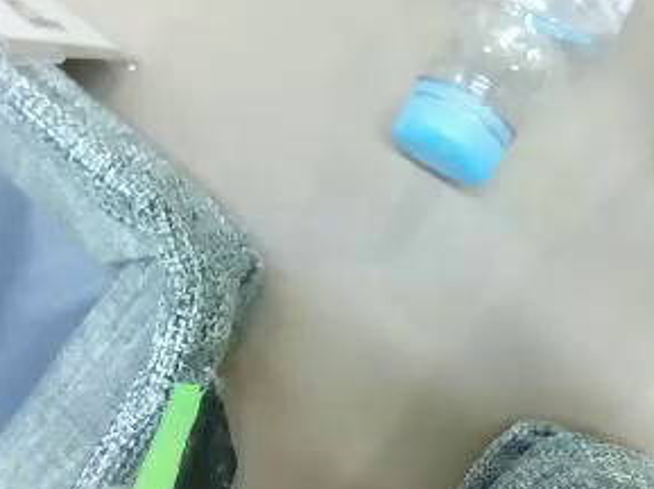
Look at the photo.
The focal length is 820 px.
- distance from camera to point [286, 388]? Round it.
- 25 cm
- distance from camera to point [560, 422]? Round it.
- 25 cm
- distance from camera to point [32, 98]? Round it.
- 15 cm
